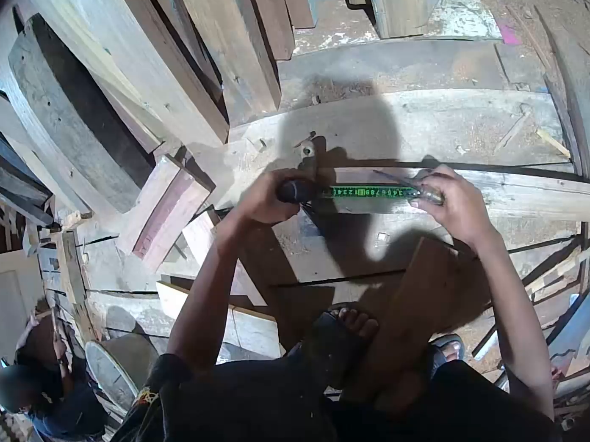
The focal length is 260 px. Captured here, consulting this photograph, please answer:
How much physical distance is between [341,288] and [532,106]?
0.618m

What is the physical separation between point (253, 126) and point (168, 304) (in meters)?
0.499

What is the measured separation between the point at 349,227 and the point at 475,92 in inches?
16.17

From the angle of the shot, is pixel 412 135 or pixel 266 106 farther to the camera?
pixel 266 106

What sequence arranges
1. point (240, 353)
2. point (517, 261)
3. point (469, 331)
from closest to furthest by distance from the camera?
point (517, 261) → point (469, 331) → point (240, 353)

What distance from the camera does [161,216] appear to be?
0.565 m

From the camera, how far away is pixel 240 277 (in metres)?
0.523

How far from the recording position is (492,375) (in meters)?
0.431

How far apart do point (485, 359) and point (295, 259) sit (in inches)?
21.76

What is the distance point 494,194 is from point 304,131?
39.6 centimetres

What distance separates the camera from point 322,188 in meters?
0.478

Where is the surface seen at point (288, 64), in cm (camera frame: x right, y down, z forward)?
(-2.8, -35.5, 51.5)

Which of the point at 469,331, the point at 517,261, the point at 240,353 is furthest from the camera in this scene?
the point at 240,353

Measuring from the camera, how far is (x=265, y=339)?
0.499 metres

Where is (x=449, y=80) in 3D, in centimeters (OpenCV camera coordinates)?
(31.3, -30.6, 42.1)

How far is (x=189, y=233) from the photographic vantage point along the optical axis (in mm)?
567

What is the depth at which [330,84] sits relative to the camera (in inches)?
19.47

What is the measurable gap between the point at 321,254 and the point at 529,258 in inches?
19.27

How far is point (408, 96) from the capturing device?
1.481ft

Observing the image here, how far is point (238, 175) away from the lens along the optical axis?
574 millimetres

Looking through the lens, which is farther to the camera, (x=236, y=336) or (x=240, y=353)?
(x=240, y=353)

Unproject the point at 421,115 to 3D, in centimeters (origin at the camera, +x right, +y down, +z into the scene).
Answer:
(24.7, -21.8, 45.1)

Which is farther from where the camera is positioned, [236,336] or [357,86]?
[236,336]
